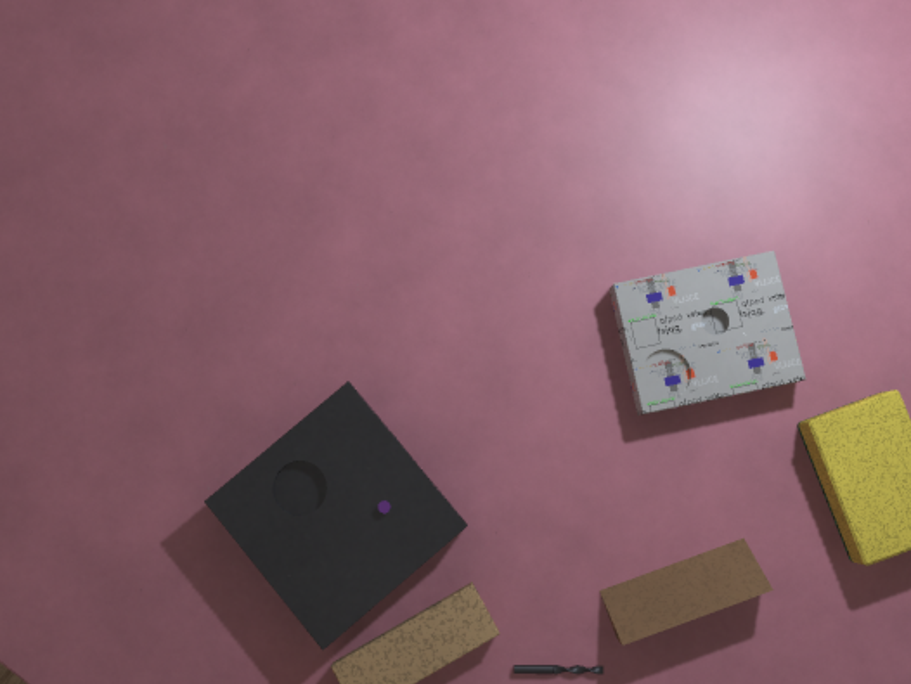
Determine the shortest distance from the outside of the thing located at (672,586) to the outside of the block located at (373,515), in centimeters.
11.0cm
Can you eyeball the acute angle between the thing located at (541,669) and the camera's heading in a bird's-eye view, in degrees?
88°
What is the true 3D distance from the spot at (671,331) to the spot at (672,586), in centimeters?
18.7cm
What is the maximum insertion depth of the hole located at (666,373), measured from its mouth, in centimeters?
0.5cm
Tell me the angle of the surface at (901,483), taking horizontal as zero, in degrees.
0°
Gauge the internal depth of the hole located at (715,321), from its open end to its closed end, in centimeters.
1.1cm
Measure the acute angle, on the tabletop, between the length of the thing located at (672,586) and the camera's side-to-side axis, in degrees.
19°
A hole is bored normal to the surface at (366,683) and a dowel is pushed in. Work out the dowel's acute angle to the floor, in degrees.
90°
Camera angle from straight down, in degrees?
5°
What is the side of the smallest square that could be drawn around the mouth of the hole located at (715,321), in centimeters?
2.1cm
